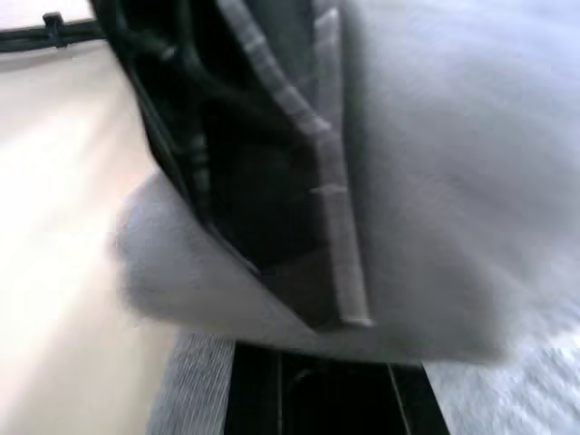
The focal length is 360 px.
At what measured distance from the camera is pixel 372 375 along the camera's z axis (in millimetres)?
59

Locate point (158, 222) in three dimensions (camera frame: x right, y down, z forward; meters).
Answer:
(-0.022, 0.001, 0.058)

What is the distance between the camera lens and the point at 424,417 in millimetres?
54

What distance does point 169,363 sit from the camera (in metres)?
0.070

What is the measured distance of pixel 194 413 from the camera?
0.061 meters

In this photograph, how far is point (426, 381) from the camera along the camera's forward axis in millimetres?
58

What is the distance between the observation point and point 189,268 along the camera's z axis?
0.058 meters

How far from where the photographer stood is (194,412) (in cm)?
6.1

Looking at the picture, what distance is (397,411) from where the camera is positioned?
55mm

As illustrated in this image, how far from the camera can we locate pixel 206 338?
67 mm
